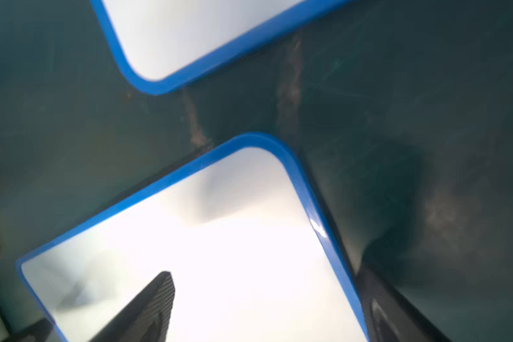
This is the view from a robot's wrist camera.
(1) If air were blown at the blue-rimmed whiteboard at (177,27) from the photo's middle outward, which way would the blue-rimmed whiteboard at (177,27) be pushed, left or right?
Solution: Left
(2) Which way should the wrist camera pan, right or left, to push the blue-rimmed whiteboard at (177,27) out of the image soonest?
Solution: Right
